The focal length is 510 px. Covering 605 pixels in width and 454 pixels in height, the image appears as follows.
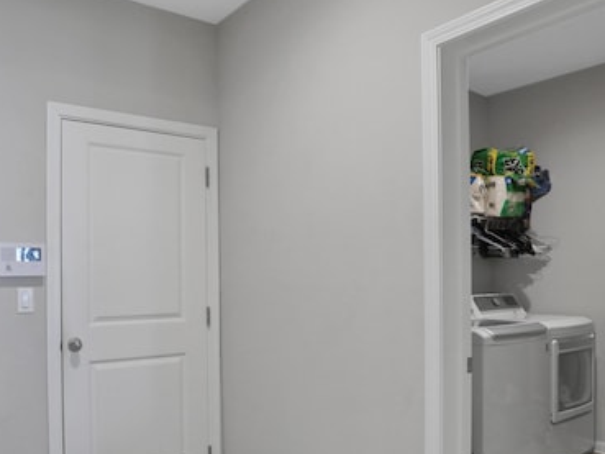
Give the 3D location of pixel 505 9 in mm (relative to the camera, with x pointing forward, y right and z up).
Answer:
(1722, 614, 663)

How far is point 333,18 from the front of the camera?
2.35 m

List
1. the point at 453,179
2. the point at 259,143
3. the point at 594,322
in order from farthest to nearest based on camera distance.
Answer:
the point at 594,322 > the point at 259,143 > the point at 453,179

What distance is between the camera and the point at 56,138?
248cm

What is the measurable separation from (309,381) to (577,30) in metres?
2.71

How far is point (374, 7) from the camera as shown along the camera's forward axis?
7.09 feet

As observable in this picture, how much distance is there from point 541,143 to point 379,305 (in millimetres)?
2819

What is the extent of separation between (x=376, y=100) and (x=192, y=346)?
5.46ft

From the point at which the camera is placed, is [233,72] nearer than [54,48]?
No

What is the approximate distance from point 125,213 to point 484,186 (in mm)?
2436

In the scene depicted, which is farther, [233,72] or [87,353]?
[233,72]

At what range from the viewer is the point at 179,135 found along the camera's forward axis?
9.56ft

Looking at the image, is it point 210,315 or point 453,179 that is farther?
point 210,315

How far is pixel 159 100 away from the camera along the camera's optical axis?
286cm

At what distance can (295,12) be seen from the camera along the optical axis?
256cm

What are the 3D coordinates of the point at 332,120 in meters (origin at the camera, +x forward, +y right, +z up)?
(2.33, 0.12, 0.46)

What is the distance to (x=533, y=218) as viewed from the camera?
167 inches

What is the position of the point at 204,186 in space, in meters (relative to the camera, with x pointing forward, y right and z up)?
(2.99, -0.59, 0.24)

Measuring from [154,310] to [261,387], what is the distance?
2.37ft

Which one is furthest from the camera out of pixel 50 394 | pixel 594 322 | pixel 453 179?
pixel 594 322

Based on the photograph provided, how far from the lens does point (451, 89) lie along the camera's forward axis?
6.38 ft

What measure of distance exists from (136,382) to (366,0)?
2132 millimetres

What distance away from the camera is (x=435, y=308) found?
184 cm
